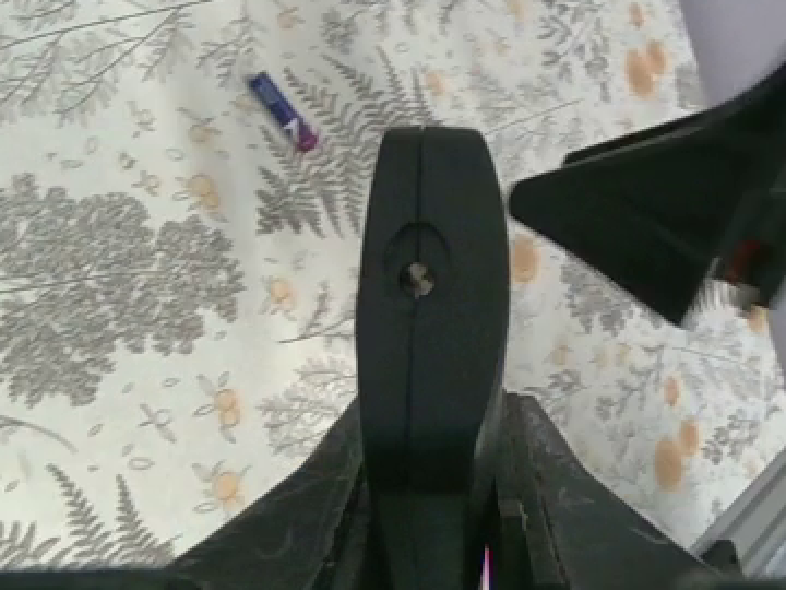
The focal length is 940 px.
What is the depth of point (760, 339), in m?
0.834
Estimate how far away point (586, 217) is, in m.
0.320
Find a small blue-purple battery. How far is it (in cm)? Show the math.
Position in the image: (260, 81)
Endpoints: (253, 74), (312, 147)
Size in the image = √((312 - 253)² + (147 - 74)²) = 94 px
Actual size ≈ 4.5 cm
Depth = focal length · actual size / size in the image = 940 · 4.5 / 94 = 45.0 cm
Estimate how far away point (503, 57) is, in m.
0.611
